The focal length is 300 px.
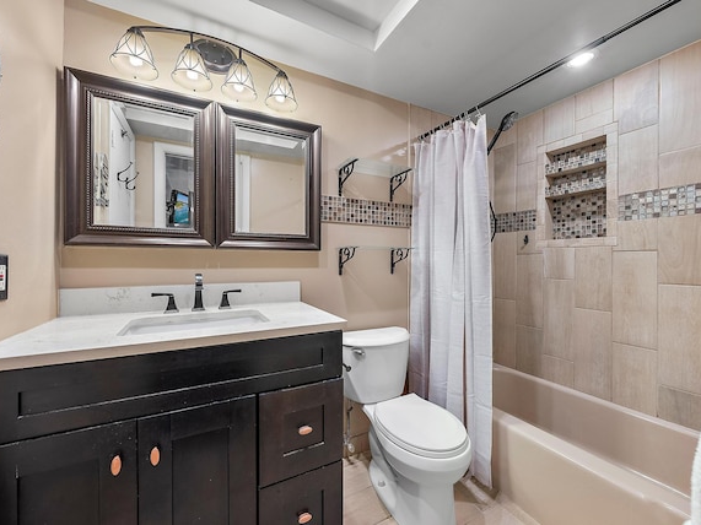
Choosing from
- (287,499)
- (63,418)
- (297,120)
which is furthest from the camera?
(297,120)

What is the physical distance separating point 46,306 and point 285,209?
1042mm

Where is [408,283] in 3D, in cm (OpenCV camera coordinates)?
(39, 15, 205)

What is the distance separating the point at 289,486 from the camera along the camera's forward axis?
107 centimetres

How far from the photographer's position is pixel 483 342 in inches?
59.7

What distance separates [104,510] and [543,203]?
263 centimetres

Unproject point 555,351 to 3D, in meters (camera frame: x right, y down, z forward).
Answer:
(1.37, 0.60, 2.02)

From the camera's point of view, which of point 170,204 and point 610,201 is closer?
point 170,204

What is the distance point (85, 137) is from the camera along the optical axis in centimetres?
122

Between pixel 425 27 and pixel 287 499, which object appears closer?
pixel 287 499

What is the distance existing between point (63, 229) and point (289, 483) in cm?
133

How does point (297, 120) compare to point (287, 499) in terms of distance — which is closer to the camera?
point (287, 499)

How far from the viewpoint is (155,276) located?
1.37m

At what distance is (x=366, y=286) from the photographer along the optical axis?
190 cm

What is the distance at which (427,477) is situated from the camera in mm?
1222

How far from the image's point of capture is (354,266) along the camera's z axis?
1.86 meters

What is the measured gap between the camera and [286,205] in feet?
5.32

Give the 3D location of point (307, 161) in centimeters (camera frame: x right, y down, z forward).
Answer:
(-24, -56, 166)

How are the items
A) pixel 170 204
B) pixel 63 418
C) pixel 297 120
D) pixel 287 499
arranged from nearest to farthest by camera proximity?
1. pixel 63 418
2. pixel 287 499
3. pixel 170 204
4. pixel 297 120

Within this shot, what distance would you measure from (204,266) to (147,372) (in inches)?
26.3

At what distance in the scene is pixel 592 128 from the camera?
1.84 meters

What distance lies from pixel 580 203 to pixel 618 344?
0.91 meters

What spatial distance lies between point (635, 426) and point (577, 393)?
29cm
